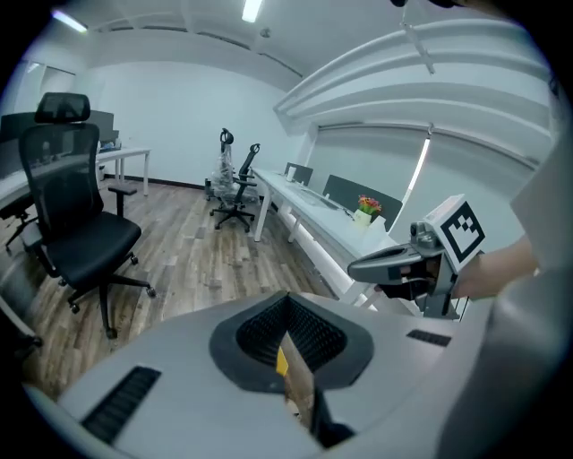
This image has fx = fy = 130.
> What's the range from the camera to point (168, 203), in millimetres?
1678 mm
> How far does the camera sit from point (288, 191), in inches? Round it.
41 in
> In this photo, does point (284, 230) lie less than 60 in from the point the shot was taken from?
No
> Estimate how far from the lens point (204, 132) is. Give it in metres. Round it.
2.03 m
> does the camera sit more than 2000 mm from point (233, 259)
No
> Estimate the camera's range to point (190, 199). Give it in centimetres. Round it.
203 cm
